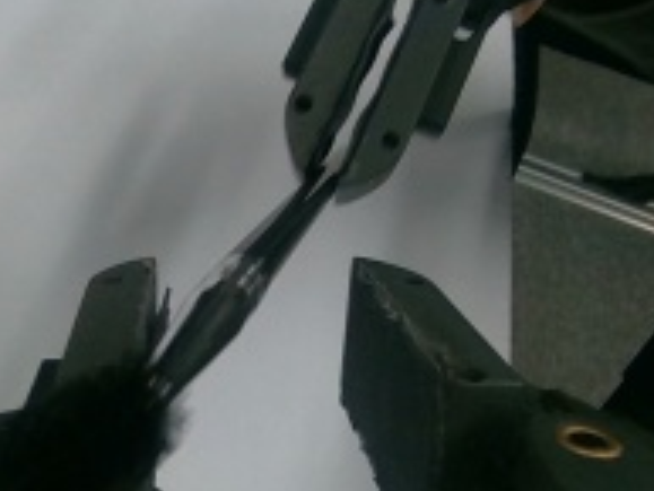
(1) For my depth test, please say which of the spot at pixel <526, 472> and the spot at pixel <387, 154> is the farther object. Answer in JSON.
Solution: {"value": "spot at pixel <387, 154>"}
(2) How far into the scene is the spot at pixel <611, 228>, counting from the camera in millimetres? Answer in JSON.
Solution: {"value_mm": 1382}
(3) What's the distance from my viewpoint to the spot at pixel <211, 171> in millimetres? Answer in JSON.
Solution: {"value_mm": 295}
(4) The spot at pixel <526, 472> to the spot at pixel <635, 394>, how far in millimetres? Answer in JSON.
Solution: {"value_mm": 528}
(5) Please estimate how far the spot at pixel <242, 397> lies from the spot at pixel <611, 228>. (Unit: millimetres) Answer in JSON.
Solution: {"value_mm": 1257}
